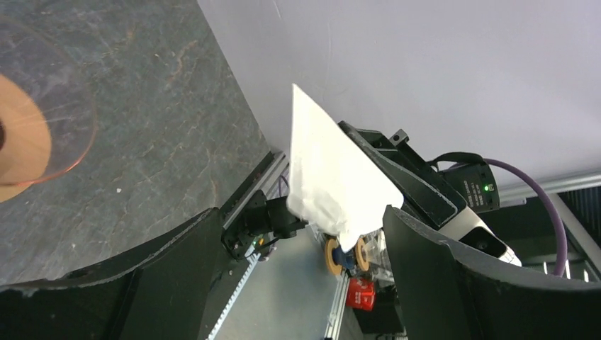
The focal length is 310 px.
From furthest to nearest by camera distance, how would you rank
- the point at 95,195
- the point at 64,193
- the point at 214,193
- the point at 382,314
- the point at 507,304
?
1. the point at 382,314
2. the point at 214,193
3. the point at 95,195
4. the point at 64,193
5. the point at 507,304

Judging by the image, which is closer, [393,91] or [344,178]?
[344,178]

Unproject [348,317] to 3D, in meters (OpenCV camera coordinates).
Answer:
(0.433, 1.482, 3.068)

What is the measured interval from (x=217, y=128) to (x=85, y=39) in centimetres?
29.4

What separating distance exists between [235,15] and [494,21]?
2.020ft

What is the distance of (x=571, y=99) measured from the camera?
692 mm

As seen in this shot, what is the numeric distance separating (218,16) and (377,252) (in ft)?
3.055

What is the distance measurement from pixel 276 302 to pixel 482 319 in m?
0.750

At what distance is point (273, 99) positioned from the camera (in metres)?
0.881

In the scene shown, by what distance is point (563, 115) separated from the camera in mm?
711

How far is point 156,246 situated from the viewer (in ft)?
0.300

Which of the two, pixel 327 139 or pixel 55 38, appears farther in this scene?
pixel 55 38

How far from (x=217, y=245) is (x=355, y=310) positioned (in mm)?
3445

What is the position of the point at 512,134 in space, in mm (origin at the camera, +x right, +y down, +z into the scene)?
(520, -90, 760)

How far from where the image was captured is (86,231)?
1.343ft

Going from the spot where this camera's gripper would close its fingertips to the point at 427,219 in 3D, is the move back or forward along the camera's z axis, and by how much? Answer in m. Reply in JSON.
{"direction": "forward", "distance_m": 0.113}

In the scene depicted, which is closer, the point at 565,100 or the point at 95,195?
the point at 95,195

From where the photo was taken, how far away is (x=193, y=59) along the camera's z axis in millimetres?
690

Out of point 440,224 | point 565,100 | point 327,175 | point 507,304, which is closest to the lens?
point 507,304

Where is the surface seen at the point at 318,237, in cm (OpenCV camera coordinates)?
(4.5, 23.0, 105.2)

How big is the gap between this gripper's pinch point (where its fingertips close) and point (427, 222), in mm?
158

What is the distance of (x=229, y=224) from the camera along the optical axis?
0.650m

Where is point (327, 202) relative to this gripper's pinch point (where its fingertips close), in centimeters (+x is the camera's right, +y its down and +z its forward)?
(1.5, 0.1, 3.9)

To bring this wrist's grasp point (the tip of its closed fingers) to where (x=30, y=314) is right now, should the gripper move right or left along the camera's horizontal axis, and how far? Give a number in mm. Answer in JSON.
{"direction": "left", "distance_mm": 40}

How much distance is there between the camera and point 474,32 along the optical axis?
680 mm

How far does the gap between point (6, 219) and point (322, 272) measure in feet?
2.707

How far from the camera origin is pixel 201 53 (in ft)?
2.372
